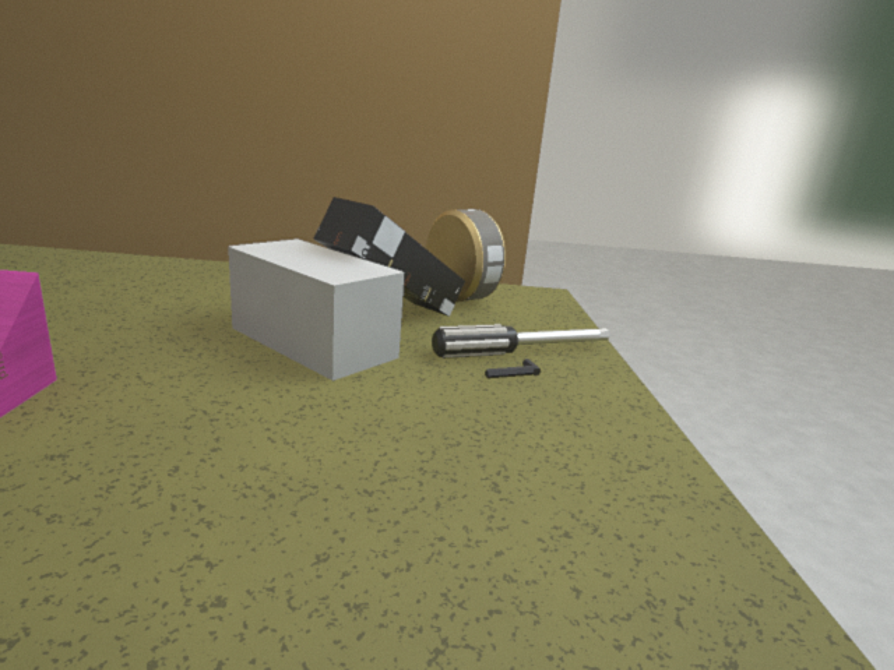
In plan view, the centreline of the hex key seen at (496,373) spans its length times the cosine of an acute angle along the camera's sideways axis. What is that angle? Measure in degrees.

Approx. 21 degrees

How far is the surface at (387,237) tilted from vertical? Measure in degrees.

Approx. 0 degrees

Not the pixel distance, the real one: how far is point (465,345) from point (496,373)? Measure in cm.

Approx. 3.3 cm

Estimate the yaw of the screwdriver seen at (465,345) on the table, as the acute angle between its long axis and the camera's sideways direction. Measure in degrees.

Approx. 20 degrees

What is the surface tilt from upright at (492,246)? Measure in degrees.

Approx. 24 degrees

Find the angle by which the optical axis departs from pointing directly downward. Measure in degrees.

Approx. 70 degrees

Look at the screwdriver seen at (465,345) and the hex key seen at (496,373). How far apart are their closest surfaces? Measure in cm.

Approx. 1.5 cm

